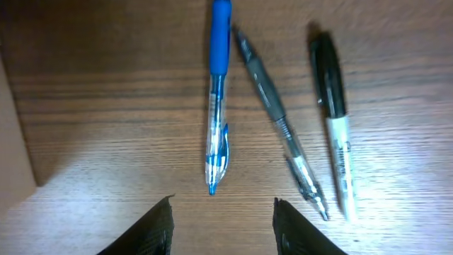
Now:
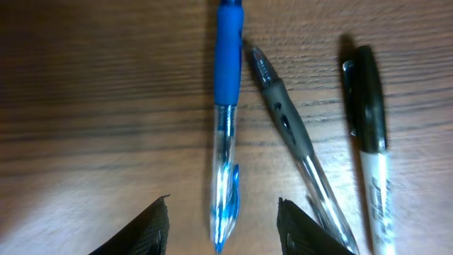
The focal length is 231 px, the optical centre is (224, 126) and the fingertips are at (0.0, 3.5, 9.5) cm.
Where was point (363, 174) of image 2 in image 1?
[329, 137]
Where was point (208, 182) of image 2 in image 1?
[205, 137]
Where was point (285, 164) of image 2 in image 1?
[266, 126]
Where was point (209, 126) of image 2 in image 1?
[206, 93]
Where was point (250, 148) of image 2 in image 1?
[237, 111]
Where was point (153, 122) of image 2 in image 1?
[165, 88]
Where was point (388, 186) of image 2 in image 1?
[348, 146]
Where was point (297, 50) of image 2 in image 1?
[274, 34]
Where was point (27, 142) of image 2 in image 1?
[78, 100]
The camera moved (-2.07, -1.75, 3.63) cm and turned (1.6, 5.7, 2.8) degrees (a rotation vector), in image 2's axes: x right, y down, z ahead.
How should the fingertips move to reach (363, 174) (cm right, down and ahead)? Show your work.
Match in image 1: (329, 137)
Lens distortion: small
Corrected for the turn = (329, 137) rotated by (-1.6, -5.7, -2.8) degrees = (303, 139)
Shift in x = 303 − 363 = -60 px
Pixels from centre = 303 − 224 = 79 px
Depth = (focal length × move right − pixels from centre × move ahead) / shift = (231 × (-2.07) − 79 × 3.63) / (-60) = (-478.17 − 286.77) / (-60) = -764.94 / (-60) = 12.7 cm
Right of the camera = (x − centre x) × depth / focal length = (363 − 224) × 12.7 / 231 = 7.6 cm
Down from the camera = (y − centre y) × depth / focal length = (174 − 126) × 12.7 / 231 = 2.6 cm
Offset = (right, down, depth) − fingertips = (7.6, 2.6, 12.7) − (0.0, 3.5, 9.5) = (7.6, -0.9, 3.2) cm
Between the fingers? no
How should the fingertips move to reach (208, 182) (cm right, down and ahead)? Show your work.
Match in image 1: (205, 137)
Lens distortion: small
Corrected for the turn = (205, 137) rotated by (-1.6, -5.7, -2.8) degrees = (182, 145)
Shift in y = 145 − 182 = -37 px
Pixels from centre = 145 − 126 = 19 px
Depth = (focal length × move down − pixels from centre × move ahead) / shift = (231 × (-1.75) − 19 × 3.63) / (-37) = (-404.25 − 68.97) / (-37) = -473.22 / (-37) = 12.8 cm
Right of the camera = (x − centre x) × depth / focal length = (208 − 224) × 12.8 / 231 = -0.9 cm
Down from the camera = (y − centre y) × depth / focal length = (182 − 126) × 12.8 / 231 = 3.1 cm
Offset = (right, down, depth) − fingertips = (-0.9, 3.1, 12.8) − (0.0, 3.5, 9.5) = (-0.9, -0.4, 3.3) cm
Between the fingers? no
